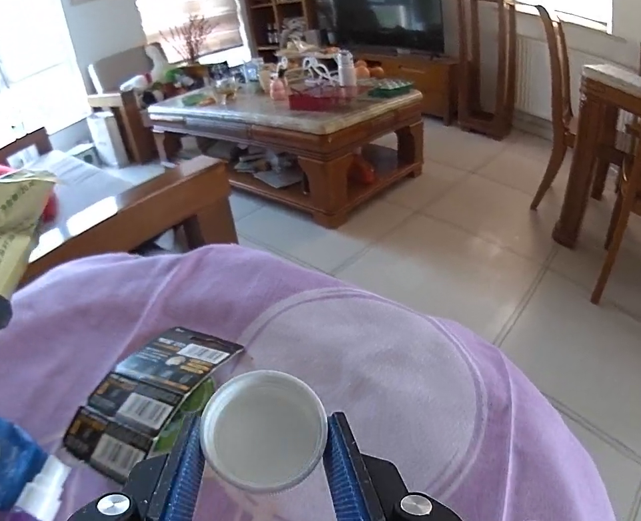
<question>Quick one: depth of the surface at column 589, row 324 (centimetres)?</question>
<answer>Somewhere near 123 centimetres.</answer>
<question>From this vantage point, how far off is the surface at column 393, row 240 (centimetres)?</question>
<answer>Roughly 166 centimetres.</answer>
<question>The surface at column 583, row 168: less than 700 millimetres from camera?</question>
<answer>no</answer>
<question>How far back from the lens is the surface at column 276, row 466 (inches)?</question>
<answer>It's roughly 4 inches from the lens.</answer>
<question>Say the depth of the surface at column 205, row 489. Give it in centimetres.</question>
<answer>17 centimetres from the camera.</answer>
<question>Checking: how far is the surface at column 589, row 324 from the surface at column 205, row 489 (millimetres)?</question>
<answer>Roughly 1468 millimetres in a straight line.</answer>
